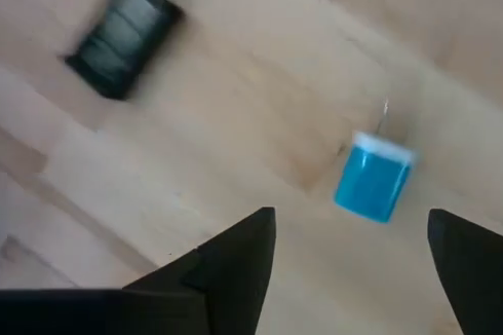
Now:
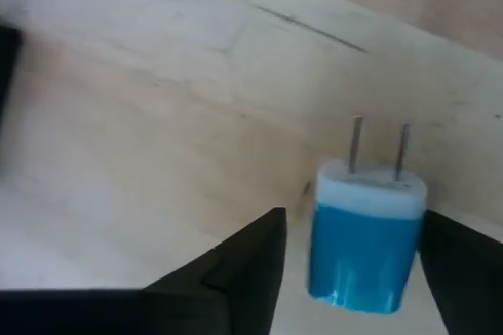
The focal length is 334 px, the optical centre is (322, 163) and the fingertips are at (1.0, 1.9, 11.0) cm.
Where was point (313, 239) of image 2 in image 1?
[344, 171]
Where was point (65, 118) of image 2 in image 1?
[193, 76]
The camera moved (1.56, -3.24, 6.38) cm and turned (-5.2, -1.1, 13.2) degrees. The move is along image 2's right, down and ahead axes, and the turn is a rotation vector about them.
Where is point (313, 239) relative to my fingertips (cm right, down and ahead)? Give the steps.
In image 1: (344, 171)
Lens distortion: small
Without the rotation = (344, 171) rotated by (5.2, 1.1, -13.2) degrees = (348, 135)
Parallax in y = 135 - 239 = -104 px
Pixels from centre = 135 - 163 = -28 px
Depth = (focal length * move down - pixels from centre * move ahead) / parallax = (334 * (-3.24) - (-28) * 6.38) / (-104) = (-1082.16 - (-178.64)) / (-104) = -903.52 / (-104) = 8.7 cm
Right of the camera = (x - centre x) * depth / focal length = (313 - 322) * 8.7 / 334 = -0.2 cm
Down from the camera = (y - centre y) * depth / focal length = (239 - 163) * 8.7 / 334 = 2.0 cm
Offset = (right, down, depth) - fingertips = (-0.2, 2.0, 8.7) - (1.0, 1.9, 11.0) = (-1.2, 0.1, -2.3) cm
Between the fingers? yes
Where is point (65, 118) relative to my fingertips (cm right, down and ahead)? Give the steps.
In image 1: (193, 76)
Lens distortion: small
Without the rotation = (193, 76) rotated by (5.2, 1.1, -13.2) degrees = (177, 76)
Parallax in x = 177 - 65 = 112 px
Pixels from centre = 177 - 322 = -145 px
Depth = (focal length * move right - pixels from centre * move ahead) / parallax = (334 * 1.56 - (-145) * 6.38) / 112 = (521.04 - (-925.1)) / 112 = 1446.14 / 112 = 12.9 cm
Right of the camera ≈ -10.1 cm
Down from the camera ≈ -1.8 cm
Offset = (right, down, depth) - fingertips = (-10.1, -1.8, 12.9) - (1.0, 1.9, 11.0) = (-11.1, -3.7, 1.9) cm
Between the fingers? no
